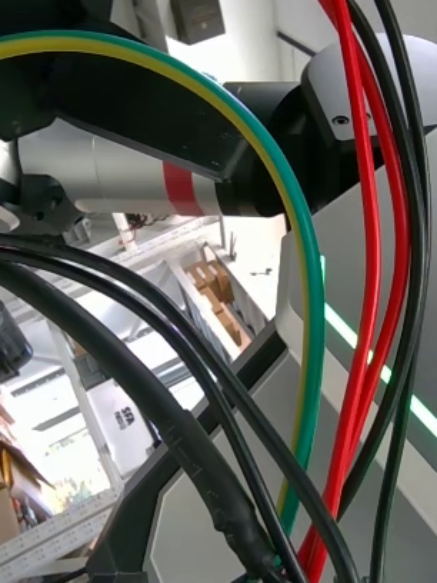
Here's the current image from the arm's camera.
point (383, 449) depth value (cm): 17
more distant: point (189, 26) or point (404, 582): point (189, 26)
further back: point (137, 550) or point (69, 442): point (69, 442)
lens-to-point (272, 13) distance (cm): 352
